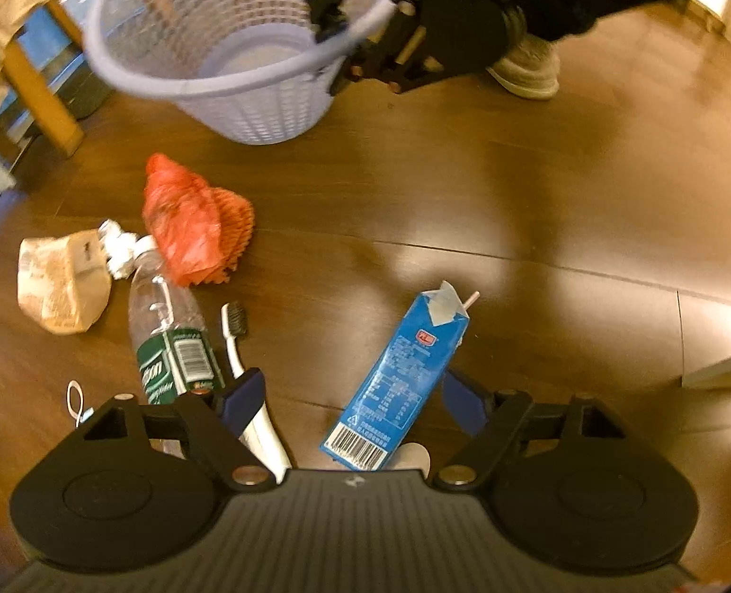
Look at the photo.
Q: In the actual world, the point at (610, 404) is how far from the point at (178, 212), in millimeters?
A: 386
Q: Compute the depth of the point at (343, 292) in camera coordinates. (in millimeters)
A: 292
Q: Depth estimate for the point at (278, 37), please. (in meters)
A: 0.331
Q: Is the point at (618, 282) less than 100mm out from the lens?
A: Nope.
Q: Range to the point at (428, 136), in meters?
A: 0.349
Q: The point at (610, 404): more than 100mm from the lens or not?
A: Yep.
